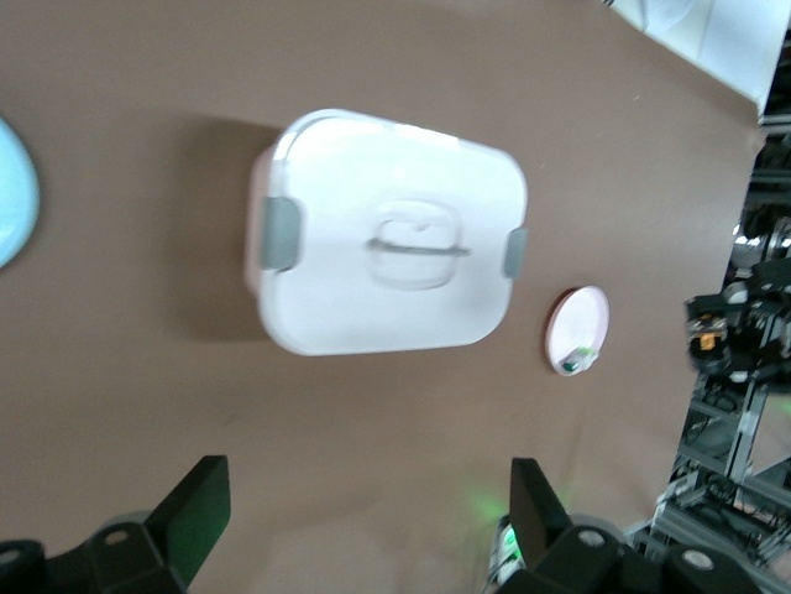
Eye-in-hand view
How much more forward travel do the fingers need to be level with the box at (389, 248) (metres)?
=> about 0.348 metres
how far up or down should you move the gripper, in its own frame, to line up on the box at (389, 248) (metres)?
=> up by 0.089 metres
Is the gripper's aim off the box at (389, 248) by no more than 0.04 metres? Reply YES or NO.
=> NO
